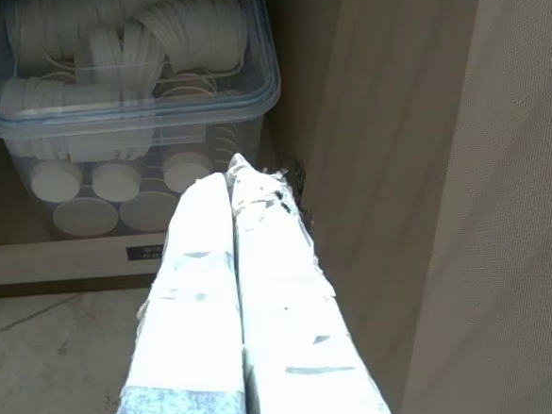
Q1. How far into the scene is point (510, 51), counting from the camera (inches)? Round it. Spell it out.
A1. Twelve inches

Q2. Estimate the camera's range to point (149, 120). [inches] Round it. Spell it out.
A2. Twenty-three inches

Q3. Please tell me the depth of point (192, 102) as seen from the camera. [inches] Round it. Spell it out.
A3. Twenty-three inches

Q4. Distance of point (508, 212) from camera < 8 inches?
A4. No

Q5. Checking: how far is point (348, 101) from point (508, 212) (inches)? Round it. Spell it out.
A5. Eight inches

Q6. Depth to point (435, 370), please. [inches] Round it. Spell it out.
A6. Seventeen inches

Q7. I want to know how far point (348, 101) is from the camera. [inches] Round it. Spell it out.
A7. Twenty inches

